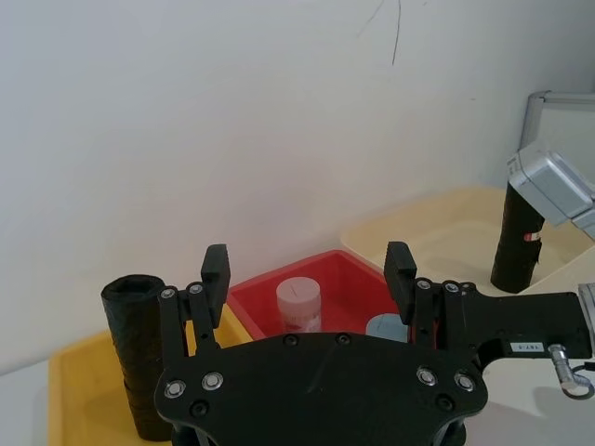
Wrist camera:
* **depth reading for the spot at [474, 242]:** 688 mm.
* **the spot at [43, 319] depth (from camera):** 404 mm.
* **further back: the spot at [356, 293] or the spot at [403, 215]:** The spot at [403, 215].
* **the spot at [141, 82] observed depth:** 396 mm.
